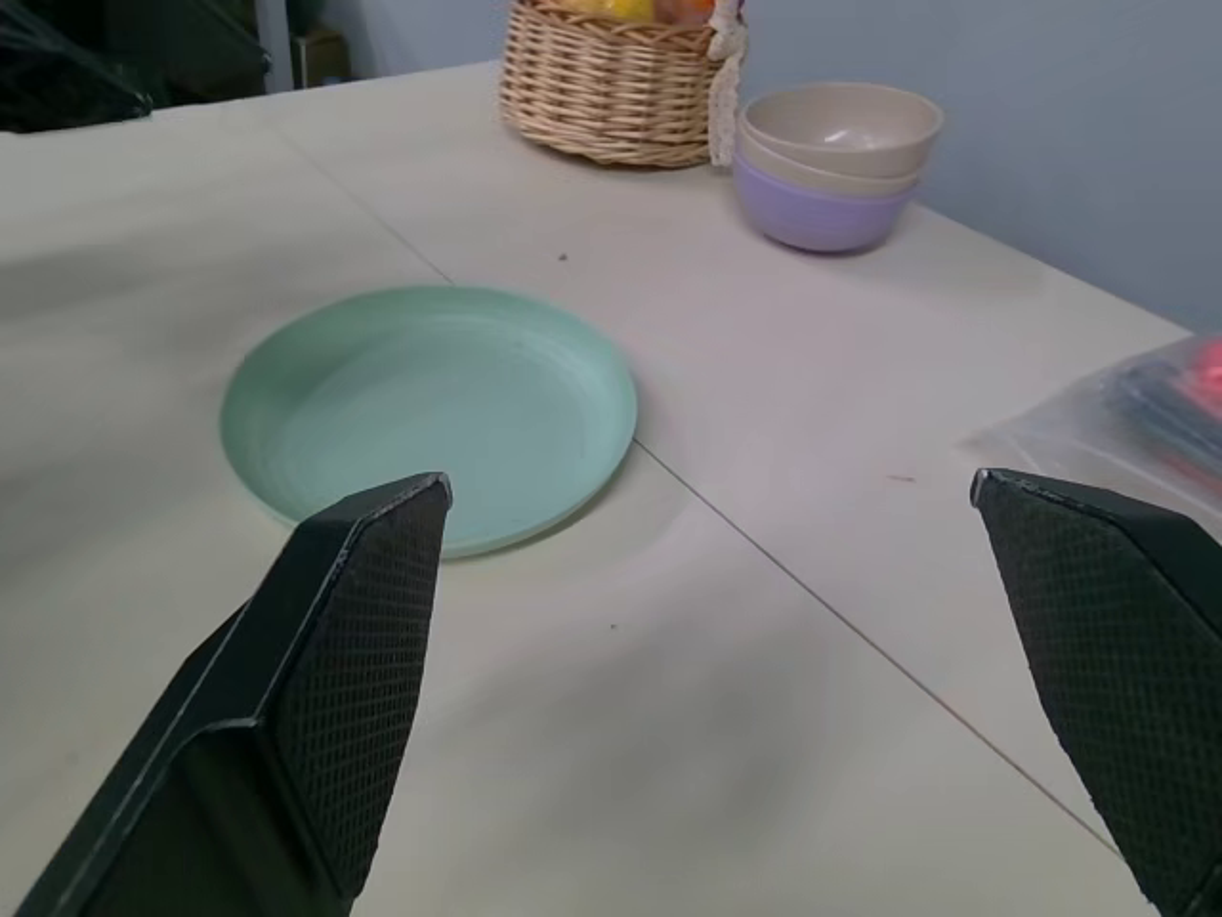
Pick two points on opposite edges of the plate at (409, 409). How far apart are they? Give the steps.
Real span ≈ 19.7 cm
Opposite edges: (238, 371), (620, 457)
Span in pixels = sqrt((620 - 238)^2 + (457 - 371)^2) = 392 px
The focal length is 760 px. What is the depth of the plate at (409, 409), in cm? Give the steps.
Depth = focal length * real span / span in pixels = 760 * 19.7 / 392 = 38.2 cm
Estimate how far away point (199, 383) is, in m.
0.379
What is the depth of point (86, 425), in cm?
34.7
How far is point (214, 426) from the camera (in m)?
0.353
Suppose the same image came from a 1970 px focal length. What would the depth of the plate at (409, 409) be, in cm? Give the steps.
Depth = focal length * real span / span in pixels = 1970 * 19.7 / 392 = 99.0 cm
